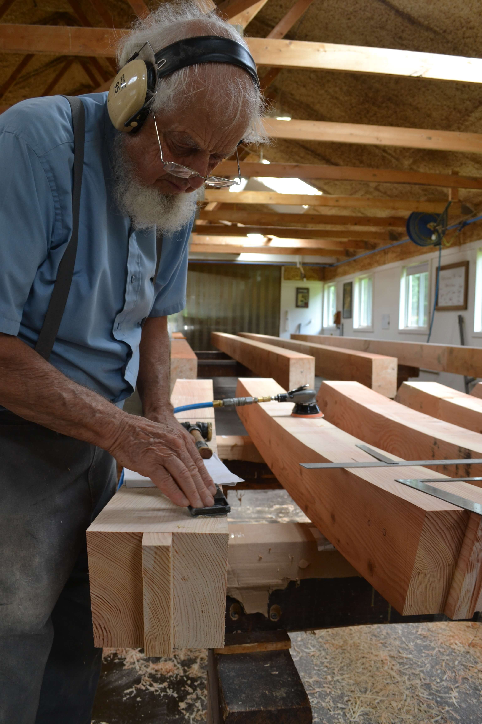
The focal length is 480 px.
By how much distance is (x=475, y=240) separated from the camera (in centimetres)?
659

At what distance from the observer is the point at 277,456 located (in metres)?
1.59

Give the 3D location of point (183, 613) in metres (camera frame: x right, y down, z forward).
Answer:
(-0.10, 0.43, 0.81)

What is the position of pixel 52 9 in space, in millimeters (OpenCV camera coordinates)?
(-2621, -4907, 6621)

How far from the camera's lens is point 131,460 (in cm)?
98

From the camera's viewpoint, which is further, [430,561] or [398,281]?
[398,281]

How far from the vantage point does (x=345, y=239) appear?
30.8 ft

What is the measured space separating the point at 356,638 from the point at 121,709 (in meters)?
1.00

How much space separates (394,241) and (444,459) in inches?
327

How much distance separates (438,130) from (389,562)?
18.3 feet

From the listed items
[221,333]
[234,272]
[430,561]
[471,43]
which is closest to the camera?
[430,561]

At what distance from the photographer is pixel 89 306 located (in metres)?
1.10

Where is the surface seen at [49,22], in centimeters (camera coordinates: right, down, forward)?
(-283, -502, 703)

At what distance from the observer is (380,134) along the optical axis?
4531 millimetres

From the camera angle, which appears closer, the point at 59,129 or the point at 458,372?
the point at 59,129

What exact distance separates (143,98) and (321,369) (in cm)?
269

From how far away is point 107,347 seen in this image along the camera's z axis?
1.19 meters

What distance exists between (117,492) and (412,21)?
18.0 ft

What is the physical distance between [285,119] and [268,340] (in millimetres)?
2241

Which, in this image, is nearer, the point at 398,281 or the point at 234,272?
the point at 398,281

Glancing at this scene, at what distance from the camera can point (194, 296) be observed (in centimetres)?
1142

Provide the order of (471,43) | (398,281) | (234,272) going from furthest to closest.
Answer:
(234,272) > (398,281) > (471,43)

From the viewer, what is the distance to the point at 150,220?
4.03 ft
